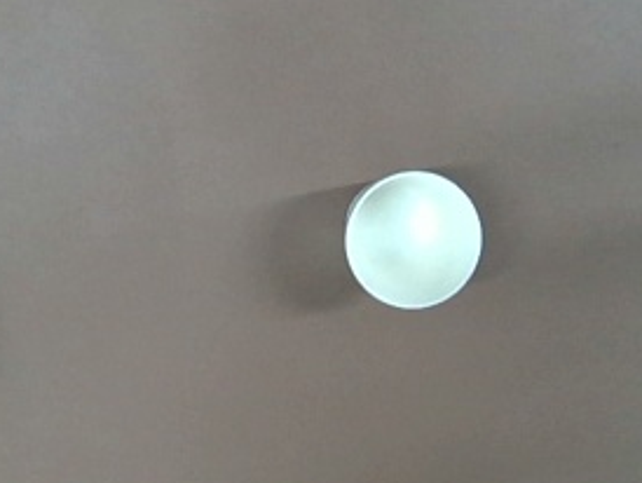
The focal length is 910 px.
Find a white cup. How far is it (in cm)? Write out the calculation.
Position in the image: (411, 223)
Edge pixels: (345, 240), (481, 240)
Span in the image = 481 − 345 = 136 px
Actual span ≈ 7.6 cm
Distance = focal length × actual span / span in the image = 910 × 7.6 / 136 = 50.9 cm
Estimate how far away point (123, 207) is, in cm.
59.2
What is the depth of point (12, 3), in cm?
57.5
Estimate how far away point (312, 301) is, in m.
0.600
